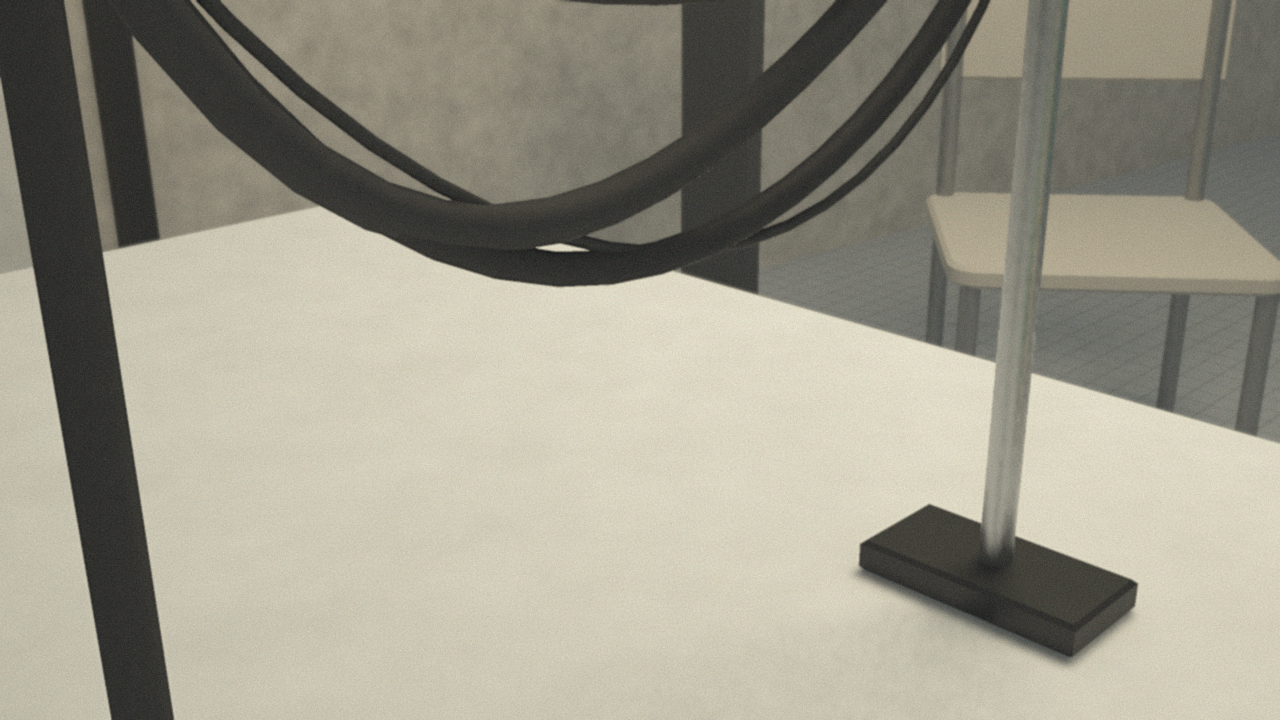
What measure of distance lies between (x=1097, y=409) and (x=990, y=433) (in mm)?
239

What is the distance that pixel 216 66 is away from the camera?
0.892ft

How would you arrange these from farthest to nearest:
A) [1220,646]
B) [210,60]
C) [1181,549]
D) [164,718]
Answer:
[1181,549] > [1220,646] > [164,718] > [210,60]

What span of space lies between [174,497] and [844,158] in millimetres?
408

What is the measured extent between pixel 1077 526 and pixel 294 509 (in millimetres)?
374

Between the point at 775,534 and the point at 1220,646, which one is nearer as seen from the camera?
the point at 1220,646

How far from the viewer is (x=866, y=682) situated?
1.730ft

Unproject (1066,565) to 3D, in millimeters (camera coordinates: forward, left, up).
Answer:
(580, -180, -87)

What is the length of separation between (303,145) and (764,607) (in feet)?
1.142

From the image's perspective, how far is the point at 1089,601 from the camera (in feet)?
1.814

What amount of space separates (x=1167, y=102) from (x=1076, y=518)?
4.035 m

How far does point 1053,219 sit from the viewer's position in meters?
2.022

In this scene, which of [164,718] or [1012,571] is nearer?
[164,718]

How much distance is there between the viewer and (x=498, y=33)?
8.912 feet

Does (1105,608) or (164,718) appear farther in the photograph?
(1105,608)

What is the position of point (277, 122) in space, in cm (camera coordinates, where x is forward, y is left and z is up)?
(28.5, 7.5, 4.9)

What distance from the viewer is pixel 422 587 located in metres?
0.597

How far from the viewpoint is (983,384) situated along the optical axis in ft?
2.662

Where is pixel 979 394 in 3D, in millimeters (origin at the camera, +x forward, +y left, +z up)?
(797, -197, -20)

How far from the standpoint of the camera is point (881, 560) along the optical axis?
597mm

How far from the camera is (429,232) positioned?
320 millimetres

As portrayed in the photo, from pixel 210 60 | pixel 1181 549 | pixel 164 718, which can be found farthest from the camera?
pixel 1181 549

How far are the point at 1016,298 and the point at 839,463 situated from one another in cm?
19.5
